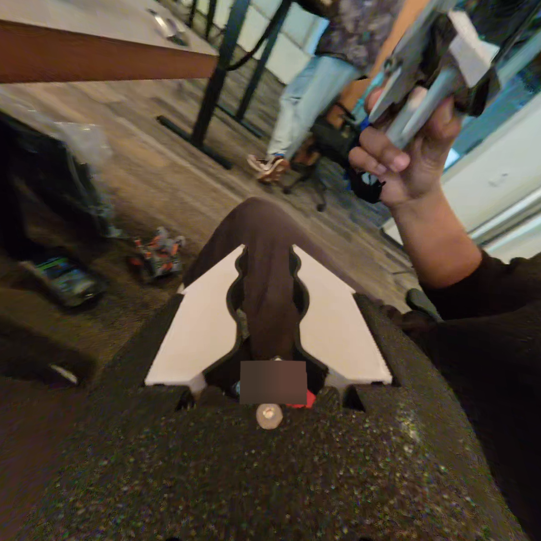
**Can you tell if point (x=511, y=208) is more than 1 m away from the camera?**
Yes.

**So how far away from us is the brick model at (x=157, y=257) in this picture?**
0.83 m.

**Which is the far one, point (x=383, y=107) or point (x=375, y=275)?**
Point (x=375, y=275).

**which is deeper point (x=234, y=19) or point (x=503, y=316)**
Point (x=234, y=19).

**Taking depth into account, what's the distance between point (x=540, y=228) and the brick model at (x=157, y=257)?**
2.89 m.

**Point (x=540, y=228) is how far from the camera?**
1.90 m.

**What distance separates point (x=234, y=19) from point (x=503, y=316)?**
1.69 m.

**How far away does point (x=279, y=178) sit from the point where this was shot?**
2.11 m.

